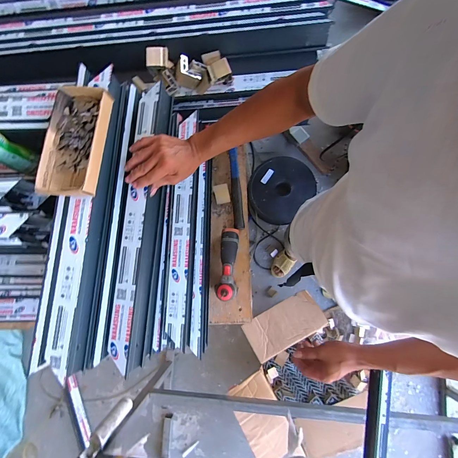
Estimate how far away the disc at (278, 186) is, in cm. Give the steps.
Endpoints: (281, 156), (281, 225)
Real size ≈ 37.8 cm
Apparent size = 225 - 156 = 69 px
Focal length ≈ 260 px
Distance from the camera = focal length × real size / apparent size = 260 × 37.8 / 69 = 142.4 cm
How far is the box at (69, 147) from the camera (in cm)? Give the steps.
Endpoints: (85, 86), (63, 196)
Real size ≈ 20.2 cm
Apparent size = √((85 - 63)² + (196 - 86)²) = 112 px
Distance from the camera = focal length × real size / apparent size = 260 × 20.2 / 112 = 46.9 cm
